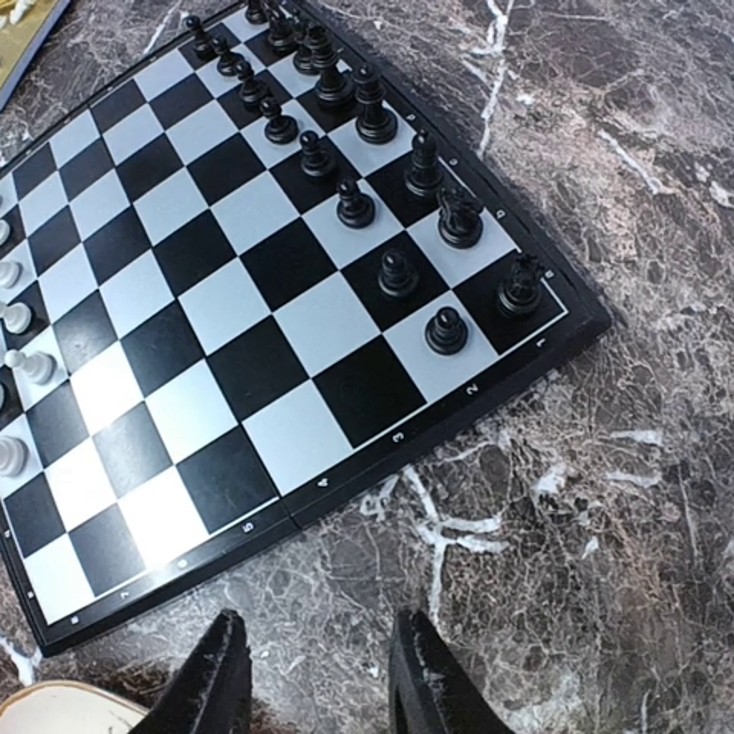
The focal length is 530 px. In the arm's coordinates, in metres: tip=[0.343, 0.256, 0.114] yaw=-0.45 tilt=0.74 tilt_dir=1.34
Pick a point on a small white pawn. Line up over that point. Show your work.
Small white pawn: at (17, 314)
Where the gripper would land: (374, 574)
Offset right in the picture ≈ -0.170 m
Offset up in the picture ≈ 0.115 m
Picture right, in the arm's axes = (cos(yaw), sin(yaw)) = (cos(-0.45), sin(-0.45)) = (0.900, -0.435)
Picture up, in the arm's axes = (-sin(yaw), cos(yaw)) = (0.435, 0.900)
Move = offset right × picture right + offset up × picture up = -0.170 × (0.900, -0.435) + 0.115 × (0.435, 0.900) = (-0.103, 0.177) m
Target = tip + move = (0.343, 0.256) + (-0.103, 0.177) = (0.240, 0.433) m
Distance to move = √((-0.103)² + 0.177²) = 0.205 m
Lined up before the move (within 0.02 m)? 0.205 ≥ 0.02, so no
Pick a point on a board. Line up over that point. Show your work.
Board: at (242, 383)
Where the gripper would land: (374, 574)
Offset right in the picture ≈ -0.048 m
Offset up in the picture ≈ 0.074 m
Picture right, in the arm's axes = (cos(yaw), sin(yaw)) = (cos(-0.45), sin(-0.45)) = (0.900, -0.435)
Picture up, in the arm's axes = (-sin(yaw), cos(yaw)) = (0.435, 0.900)
Move = offset right × picture right + offset up × picture up = -0.048 × (0.900, -0.435) + 0.074 × (0.435, 0.900) = (-0.011, 0.087) m
Target = tip + move = (0.343, 0.256) + (-0.011, 0.087) = (0.332, 0.343) m
Distance to move = √((-0.011)² + 0.087²) = 0.088 m
Lined up before the move (within 0.02 m)? 0.088 ≥ 0.02, so no
